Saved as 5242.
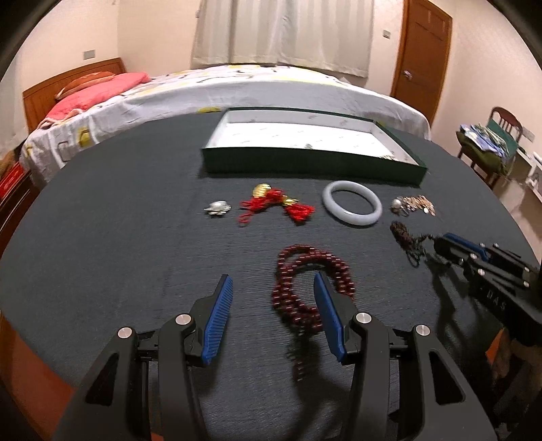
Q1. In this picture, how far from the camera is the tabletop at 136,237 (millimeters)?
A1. 174 mm

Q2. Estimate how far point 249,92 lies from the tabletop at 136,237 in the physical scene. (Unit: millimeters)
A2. 563 mm

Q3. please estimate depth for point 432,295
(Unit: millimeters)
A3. 143 mm

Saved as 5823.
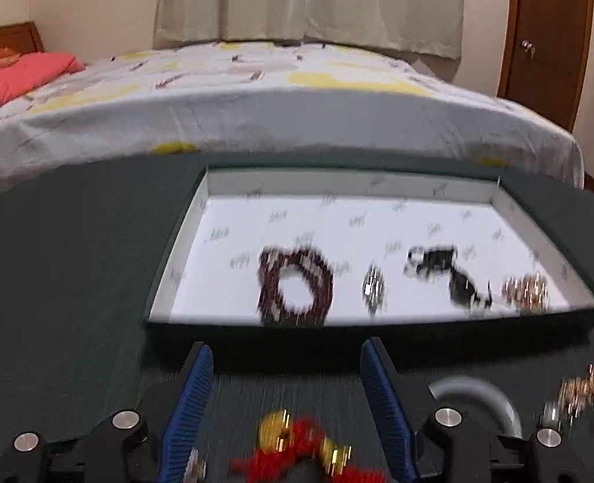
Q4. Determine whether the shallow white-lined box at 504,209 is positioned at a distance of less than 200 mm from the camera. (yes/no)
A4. no

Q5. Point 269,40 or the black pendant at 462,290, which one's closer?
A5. the black pendant at 462,290

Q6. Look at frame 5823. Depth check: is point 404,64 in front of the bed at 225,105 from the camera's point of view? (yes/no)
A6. no

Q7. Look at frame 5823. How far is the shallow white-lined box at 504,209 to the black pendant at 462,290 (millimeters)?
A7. 171 mm

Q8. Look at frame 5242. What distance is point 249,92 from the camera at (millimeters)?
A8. 539 mm

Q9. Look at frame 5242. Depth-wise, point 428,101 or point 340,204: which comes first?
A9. point 340,204

